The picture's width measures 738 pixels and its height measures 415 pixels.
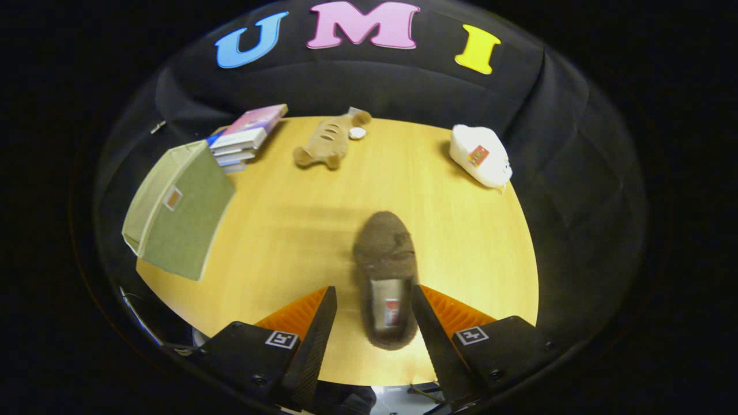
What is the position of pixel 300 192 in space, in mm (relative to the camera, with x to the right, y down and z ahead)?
(-163, -58, 393)

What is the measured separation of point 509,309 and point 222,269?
58.5cm

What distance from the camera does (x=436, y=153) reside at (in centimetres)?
49.2

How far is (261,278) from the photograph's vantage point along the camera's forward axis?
0.284m

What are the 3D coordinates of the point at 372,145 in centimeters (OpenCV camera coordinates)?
(-0.4, -22.1, 49.3)

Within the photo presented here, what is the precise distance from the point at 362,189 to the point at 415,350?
0.375m

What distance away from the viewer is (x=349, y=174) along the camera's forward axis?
426 mm

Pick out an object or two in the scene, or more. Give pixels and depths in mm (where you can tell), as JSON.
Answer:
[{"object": "green fabric storage box", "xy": [181, 219]}, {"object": "round wooden table", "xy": [461, 242], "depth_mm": 340}]

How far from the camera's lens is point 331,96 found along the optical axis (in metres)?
0.558

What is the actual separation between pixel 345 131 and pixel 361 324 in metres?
0.492

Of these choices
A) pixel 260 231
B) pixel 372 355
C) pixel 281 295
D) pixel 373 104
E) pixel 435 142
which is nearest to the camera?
pixel 372 355

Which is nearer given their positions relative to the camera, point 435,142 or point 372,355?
point 372,355

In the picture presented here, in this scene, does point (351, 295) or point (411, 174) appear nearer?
point (351, 295)

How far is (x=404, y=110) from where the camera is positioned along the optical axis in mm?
617

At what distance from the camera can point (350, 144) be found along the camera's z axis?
0.489m

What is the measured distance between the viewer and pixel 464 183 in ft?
1.412

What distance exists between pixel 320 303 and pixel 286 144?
0.536 m

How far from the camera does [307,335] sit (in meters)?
0.075
